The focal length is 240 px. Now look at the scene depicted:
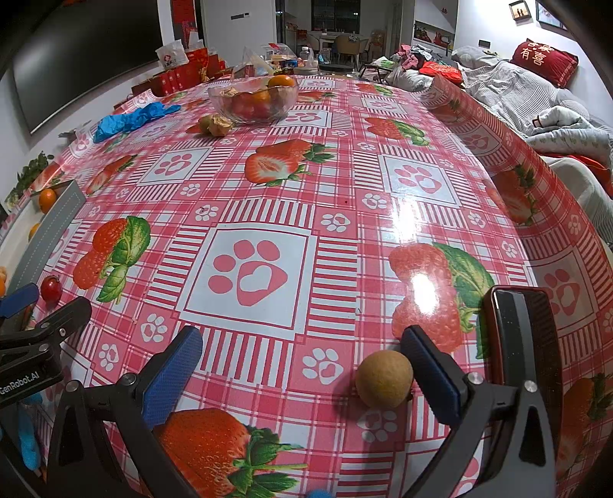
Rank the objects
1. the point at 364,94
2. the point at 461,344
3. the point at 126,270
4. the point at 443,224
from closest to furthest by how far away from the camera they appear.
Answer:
the point at 461,344
the point at 126,270
the point at 443,224
the point at 364,94

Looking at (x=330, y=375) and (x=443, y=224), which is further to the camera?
(x=443, y=224)

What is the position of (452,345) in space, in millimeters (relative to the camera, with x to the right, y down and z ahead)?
(85, 47, 106)

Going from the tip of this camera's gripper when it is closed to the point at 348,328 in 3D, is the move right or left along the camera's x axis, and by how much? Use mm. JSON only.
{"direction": "right", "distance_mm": 23}

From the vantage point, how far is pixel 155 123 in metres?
0.328

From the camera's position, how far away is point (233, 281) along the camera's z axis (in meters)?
0.132

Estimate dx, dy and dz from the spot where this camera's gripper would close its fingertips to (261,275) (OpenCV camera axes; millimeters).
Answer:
(-24, -29, 5)

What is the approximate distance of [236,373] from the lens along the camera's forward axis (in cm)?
10.2

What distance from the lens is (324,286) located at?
0.427ft

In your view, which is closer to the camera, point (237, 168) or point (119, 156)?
point (237, 168)

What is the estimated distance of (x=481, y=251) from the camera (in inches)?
5.62

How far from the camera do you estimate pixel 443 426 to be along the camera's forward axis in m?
0.080

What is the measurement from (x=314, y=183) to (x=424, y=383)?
0.161 metres

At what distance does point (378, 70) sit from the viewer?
153.7 cm

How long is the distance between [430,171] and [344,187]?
106 millimetres

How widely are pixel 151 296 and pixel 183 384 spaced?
69 millimetres

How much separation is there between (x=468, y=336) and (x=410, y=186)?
0.135 metres

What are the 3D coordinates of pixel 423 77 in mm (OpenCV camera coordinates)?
(1004, -1503, 1268)

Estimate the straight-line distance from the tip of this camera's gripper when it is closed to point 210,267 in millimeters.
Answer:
66

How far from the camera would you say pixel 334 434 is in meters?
0.085

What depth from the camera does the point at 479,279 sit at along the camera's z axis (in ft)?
0.424

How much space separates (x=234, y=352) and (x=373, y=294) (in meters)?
0.081

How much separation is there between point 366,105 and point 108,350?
1.474 ft

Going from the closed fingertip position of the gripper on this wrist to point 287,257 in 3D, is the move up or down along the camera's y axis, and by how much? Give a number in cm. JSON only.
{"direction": "up", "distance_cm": 3.9}

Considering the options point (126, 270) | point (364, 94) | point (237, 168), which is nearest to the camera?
point (126, 270)

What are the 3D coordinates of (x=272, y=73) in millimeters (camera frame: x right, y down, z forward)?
(-85, -583, 552)
